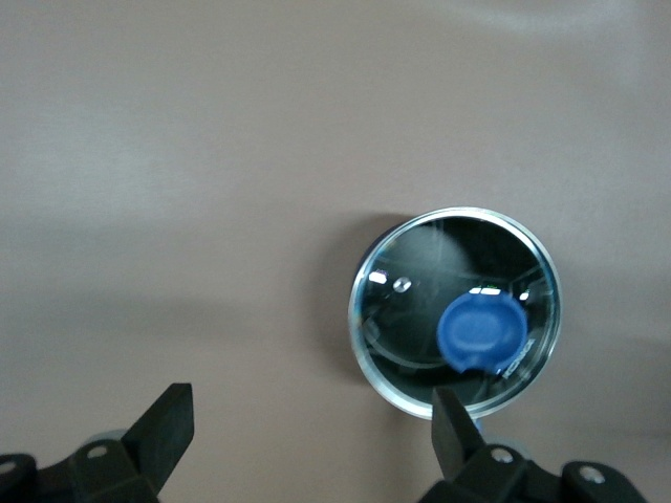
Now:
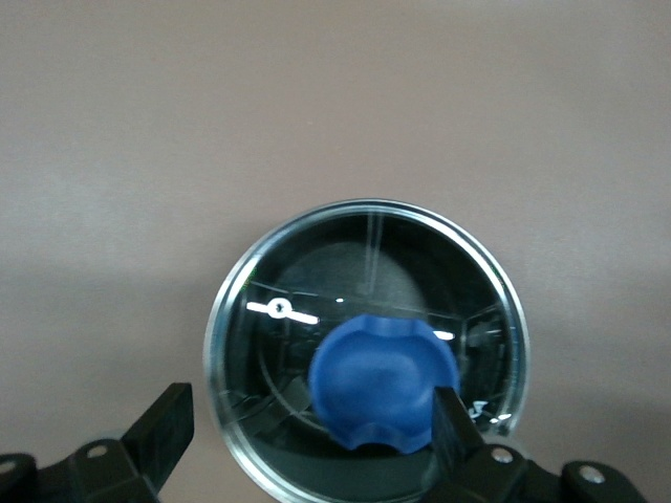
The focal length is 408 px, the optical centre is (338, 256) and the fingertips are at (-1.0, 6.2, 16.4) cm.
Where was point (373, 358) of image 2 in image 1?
[474, 317]
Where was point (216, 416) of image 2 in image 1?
[359, 349]
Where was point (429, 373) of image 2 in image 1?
[509, 324]
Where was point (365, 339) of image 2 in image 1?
[469, 306]
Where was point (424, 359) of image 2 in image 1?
[505, 316]
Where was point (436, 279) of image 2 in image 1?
[487, 252]
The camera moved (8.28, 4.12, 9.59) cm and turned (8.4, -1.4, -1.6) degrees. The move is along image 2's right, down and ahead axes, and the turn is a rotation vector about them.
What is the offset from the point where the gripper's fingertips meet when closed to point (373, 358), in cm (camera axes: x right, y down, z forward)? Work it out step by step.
In image 1: (474, 317)
Lens distortion: small
Without the rotation = (474, 317) rotated by (-8.4, 1.4, 1.6) degrees = (487, 385)
Shift in x = 487 − 373 = 114 px
Pixels from centre = 487 − 338 = 149 px
Depth = (focal length × move right − pixels from centre × move ahead) / shift = (408 × 8.28 − 149 × 9.59) / 114 = (3378.24 − 1428.91) / 114 = 1949.33 / 114 = 17.1 cm
Right of the camera = (x − centre x) × depth / focal length = (373 − 338) × 17.1 / 408 = 1.5 cm
Down from the camera = (y − centre y) × depth / focal length = (358 − 256) × 17.1 / 408 = 4.3 cm
Offset = (right, down, depth) − fingertips = (1.5, 4.3, 17.1) − (-1.0, 6.2, 16.4) = (2.5, -1.9, 0.7) cm
Would closing now pinch that exact spot? maybe
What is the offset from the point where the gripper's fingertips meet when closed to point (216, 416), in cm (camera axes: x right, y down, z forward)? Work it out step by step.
In image 1: (359, 349)
Lens distortion: small
Without the rotation = (359, 349) rotated by (-8.4, 1.4, 1.6) degrees = (367, 416)
Shift in x = 367 − 216 = 151 px
Pixels from centre = 367 − 338 = 29 px
Depth = (focal length × move right − pixels from centre × move ahead) / shift = (408 × 8.28 − 29 × 9.59) / 151 = (3378.24 − 278.11) / 151 = 3100.13 / 151 = 20.5 cm
Right of the camera = (x − centre x) × depth / focal length = (216 − 338) × 20.5 / 408 = -6.1 cm
Down from the camera = (y − centre y) × depth / focal length = (416 − 256) × 20.5 / 408 = 8.0 cm
Offset = (right, down, depth) − fingertips = (-6.1, 8.0, 20.5) − (-1.0, 6.2, 16.4) = (-5.1, 1.8, 4.1) cm
Would closing now pinch that exact spot? no
